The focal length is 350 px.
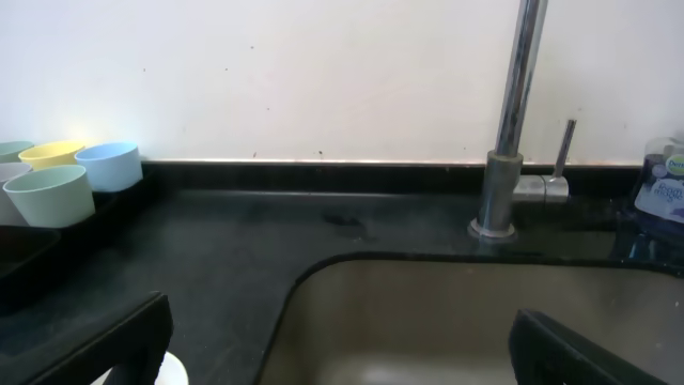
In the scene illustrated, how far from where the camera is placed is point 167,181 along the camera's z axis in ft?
1.801

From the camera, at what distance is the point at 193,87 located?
50.8 cm

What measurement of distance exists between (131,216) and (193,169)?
0.110 m

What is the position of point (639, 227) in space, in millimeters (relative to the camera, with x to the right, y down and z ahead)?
(380, 39, 442)

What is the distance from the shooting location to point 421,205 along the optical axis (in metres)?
0.492

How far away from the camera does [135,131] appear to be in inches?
21.40

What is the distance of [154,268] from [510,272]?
386 mm

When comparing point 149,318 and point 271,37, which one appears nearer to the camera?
point 149,318

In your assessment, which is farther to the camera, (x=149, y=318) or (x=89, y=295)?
(x=89, y=295)

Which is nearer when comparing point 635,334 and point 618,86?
point 635,334

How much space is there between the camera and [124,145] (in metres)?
0.533

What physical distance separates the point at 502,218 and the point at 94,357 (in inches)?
16.83

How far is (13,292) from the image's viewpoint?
1.085ft

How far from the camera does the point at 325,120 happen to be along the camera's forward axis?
51.4cm

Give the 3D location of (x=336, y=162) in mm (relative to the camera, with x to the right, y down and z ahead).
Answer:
(-10, -53, 533)

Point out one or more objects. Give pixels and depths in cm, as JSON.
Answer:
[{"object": "faucet", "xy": [512, 119], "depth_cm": 38.9}, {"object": "bottle", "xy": [663, 176], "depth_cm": 42.1}, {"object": "steel sink", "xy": [449, 311], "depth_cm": 38.1}]

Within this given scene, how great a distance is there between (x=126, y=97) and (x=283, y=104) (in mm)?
240

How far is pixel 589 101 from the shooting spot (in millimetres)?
476
